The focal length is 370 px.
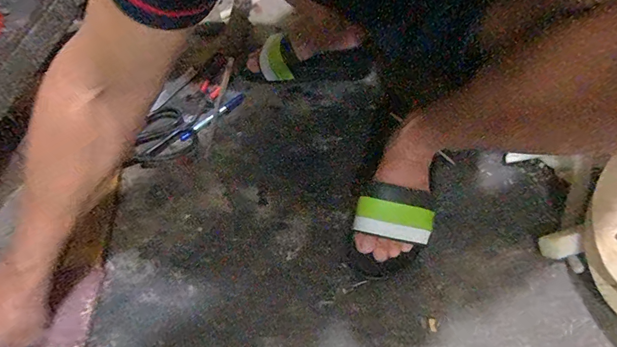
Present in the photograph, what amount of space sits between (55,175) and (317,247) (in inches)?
12.76

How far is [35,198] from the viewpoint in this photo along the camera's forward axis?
11.86 inches

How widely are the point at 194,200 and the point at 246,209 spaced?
3.19 inches

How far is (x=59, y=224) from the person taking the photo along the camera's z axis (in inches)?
12.90

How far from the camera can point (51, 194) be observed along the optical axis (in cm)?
30.4

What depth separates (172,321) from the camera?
0.459 meters

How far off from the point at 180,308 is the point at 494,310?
1.320 feet

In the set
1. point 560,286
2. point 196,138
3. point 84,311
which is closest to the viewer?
point 84,311

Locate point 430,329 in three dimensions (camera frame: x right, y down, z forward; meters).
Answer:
(0.151, 0.192, 0.453)

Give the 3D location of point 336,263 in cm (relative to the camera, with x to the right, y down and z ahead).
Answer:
(3.8, 12.2, 50.0)

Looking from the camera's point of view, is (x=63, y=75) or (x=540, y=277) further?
(x=540, y=277)

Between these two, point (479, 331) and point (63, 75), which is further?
point (479, 331)

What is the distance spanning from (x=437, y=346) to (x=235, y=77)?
1.748 ft

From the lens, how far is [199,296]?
0.477m

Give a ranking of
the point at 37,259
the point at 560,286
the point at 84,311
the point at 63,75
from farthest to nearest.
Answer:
the point at 560,286
the point at 84,311
the point at 37,259
the point at 63,75

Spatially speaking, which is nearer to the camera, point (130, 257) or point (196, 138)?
point (130, 257)

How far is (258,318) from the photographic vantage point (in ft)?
1.532

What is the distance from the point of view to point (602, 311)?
47.1cm

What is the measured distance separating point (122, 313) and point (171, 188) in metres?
0.185

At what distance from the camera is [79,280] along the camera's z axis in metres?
0.467

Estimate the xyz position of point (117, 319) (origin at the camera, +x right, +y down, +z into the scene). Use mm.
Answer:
(-239, 183, 458)

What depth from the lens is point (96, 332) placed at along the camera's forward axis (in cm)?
45.0

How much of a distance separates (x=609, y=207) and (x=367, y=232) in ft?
1.011
